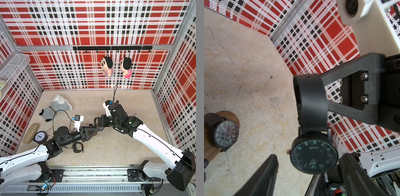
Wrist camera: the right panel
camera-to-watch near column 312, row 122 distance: 7.9 centimeters
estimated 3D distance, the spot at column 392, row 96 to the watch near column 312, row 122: 8.1 centimeters
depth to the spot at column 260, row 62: 50.8 centimeters
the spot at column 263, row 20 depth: 66.1 centimeters
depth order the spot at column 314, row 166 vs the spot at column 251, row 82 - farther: the spot at column 251, row 82
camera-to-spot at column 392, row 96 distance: 9.7 centimeters
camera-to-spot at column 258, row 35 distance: 63.3 centimeters
